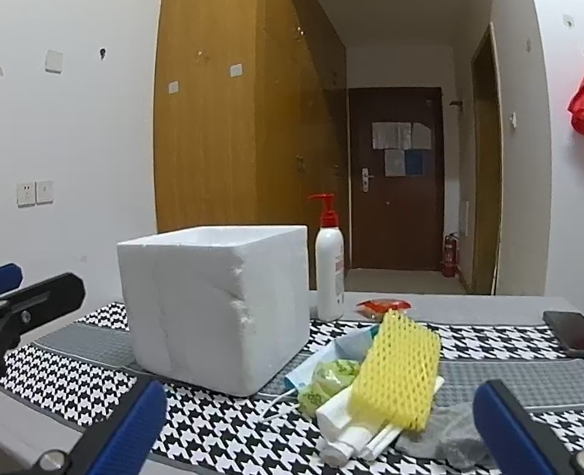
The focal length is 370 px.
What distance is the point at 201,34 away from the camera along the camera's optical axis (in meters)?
1.65

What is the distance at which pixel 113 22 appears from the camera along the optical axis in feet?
4.61

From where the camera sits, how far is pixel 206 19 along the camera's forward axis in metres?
1.63

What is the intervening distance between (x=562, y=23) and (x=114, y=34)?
1985mm

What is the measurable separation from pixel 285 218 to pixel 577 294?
1530mm

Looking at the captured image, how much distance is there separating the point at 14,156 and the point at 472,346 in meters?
1.45

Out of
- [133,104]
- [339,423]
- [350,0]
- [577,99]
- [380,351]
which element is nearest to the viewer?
[339,423]

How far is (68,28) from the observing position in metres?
1.16

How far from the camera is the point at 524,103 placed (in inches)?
57.21

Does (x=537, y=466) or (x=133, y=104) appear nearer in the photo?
(x=537, y=466)

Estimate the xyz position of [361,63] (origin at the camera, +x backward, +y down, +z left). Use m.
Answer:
(-3.825, -1.998, -0.747)

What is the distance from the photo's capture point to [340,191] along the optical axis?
11.745 feet

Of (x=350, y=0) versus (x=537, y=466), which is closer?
(x=537, y=466)

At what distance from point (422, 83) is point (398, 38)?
0.57 metres

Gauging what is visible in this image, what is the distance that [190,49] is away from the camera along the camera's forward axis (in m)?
1.68

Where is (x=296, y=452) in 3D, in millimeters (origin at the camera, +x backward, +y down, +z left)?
(-269, 177, -1)

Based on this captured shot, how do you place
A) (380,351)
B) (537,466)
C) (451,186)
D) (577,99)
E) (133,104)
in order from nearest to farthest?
(537,466), (380,351), (577,99), (133,104), (451,186)

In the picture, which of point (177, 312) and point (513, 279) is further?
point (513, 279)

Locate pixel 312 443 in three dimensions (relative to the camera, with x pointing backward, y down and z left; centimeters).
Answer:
(-28.1, 17.5, -1.5)

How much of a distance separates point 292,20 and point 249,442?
234.7 centimetres

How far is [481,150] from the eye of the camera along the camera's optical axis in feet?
8.46

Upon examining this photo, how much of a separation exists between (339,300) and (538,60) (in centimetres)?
142.7

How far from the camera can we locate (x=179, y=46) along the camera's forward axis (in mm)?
1696
